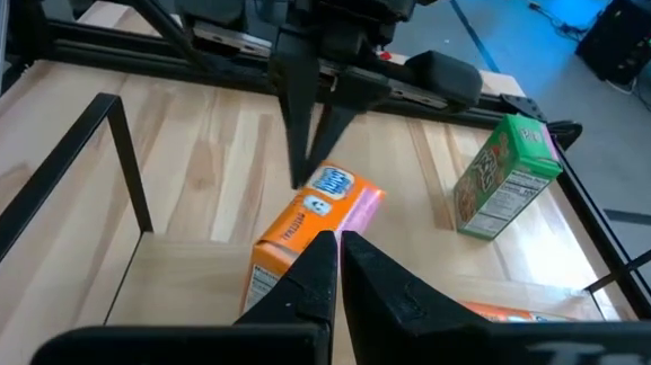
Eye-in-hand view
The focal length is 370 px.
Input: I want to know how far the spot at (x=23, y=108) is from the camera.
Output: It's 407 mm away.
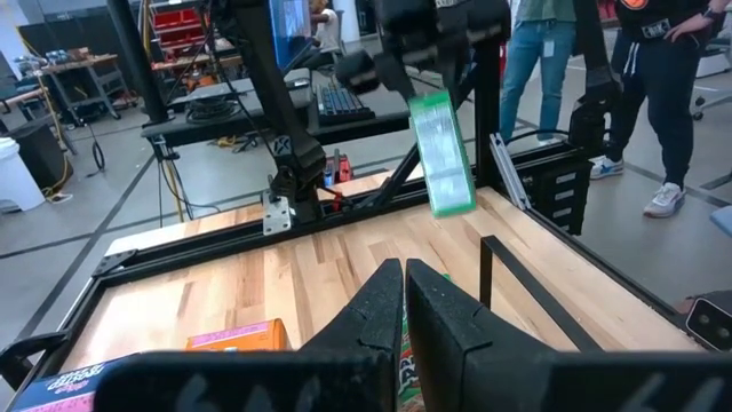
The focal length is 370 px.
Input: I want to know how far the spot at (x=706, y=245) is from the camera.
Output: It's 1680 mm away.
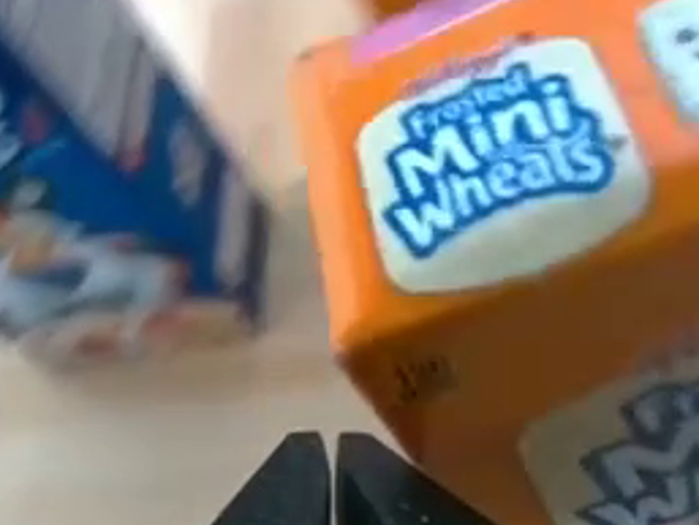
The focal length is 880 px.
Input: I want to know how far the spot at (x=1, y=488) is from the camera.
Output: It's 236 mm away.
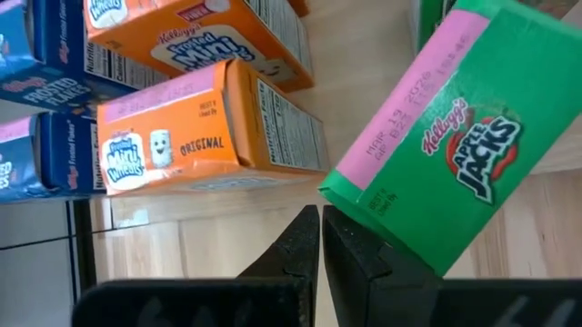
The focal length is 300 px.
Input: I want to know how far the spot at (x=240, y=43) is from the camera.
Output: It's 148 mm away.
